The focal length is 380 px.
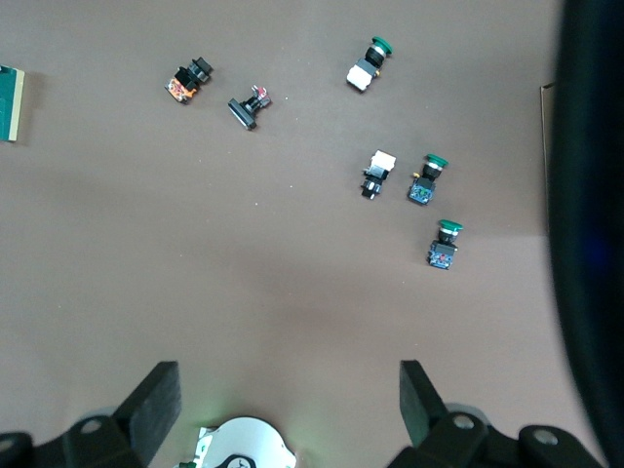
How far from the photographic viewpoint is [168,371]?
14.2 cm

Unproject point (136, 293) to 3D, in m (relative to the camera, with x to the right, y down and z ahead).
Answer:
(-0.331, 0.108, 0.697)

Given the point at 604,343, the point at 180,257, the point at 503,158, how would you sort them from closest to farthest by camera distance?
the point at 604,343
the point at 503,158
the point at 180,257

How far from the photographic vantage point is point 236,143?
2.109 ft

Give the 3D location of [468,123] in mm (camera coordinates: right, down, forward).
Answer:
(253, -185, 617)

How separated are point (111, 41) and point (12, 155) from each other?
0.900ft

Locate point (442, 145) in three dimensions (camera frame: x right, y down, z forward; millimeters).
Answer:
(212, -149, 625)

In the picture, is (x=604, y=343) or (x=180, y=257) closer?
(x=604, y=343)

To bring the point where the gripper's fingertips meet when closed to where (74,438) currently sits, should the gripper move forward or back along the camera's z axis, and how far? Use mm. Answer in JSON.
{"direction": "back", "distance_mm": 63}

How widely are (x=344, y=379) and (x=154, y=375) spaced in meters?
0.618

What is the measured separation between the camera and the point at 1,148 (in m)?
0.668

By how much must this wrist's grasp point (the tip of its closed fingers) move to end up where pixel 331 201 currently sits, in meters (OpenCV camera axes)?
(0.039, -0.119, 0.486)

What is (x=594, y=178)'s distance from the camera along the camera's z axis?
33.9cm

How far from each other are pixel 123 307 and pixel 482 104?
2.387 ft

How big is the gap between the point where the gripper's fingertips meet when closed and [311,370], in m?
0.571

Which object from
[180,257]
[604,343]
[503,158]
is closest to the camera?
[604,343]

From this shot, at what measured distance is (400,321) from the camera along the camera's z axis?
2.224 feet

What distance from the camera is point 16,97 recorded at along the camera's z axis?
2.101 feet

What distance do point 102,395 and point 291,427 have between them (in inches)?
14.79

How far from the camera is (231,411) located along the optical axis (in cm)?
72.5

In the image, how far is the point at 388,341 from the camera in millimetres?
685

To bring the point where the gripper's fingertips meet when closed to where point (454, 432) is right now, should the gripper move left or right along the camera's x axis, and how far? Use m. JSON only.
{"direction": "right", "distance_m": 0.049}

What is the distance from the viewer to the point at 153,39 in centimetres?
62.3

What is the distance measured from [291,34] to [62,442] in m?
0.638

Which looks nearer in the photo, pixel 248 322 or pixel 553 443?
pixel 553 443

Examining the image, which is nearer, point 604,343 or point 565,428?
point 604,343

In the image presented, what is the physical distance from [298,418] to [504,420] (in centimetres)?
38.5
